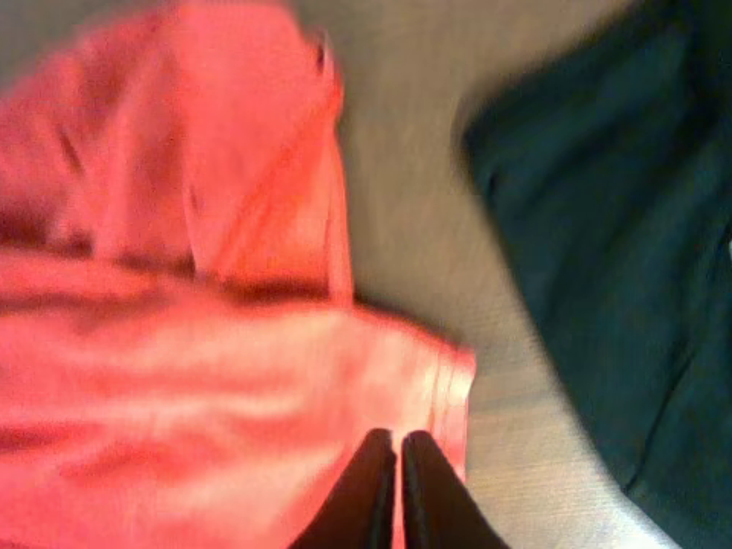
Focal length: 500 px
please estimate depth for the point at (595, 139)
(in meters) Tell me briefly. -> Close to 0.188 meters.
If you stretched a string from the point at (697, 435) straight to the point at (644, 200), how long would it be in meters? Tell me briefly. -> About 0.095 meters.
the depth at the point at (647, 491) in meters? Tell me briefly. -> I'd estimate 0.190 meters.
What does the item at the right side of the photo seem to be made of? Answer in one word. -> Fabric
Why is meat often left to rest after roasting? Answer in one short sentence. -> Resting helps the meat keep more of its juices when it is cut.
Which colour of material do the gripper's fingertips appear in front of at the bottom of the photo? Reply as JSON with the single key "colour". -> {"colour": "red"}
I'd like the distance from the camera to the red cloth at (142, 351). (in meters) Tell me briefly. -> 0.226 meters or so.
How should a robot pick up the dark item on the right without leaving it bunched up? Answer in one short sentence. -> Pinch it gently near an edge or corner and lift slowly so it hangs freely.
